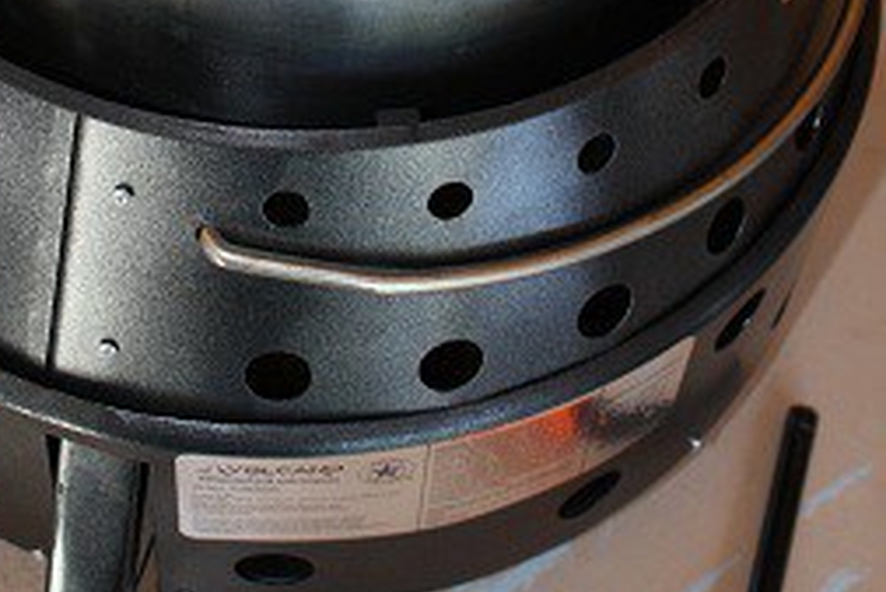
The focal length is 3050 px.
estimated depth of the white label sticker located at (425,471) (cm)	93.3
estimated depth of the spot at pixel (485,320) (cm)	91.3
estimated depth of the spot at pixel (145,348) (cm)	90.5
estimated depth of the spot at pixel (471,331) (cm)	91.3
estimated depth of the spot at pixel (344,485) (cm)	92.7
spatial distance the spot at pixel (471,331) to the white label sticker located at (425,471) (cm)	5.2
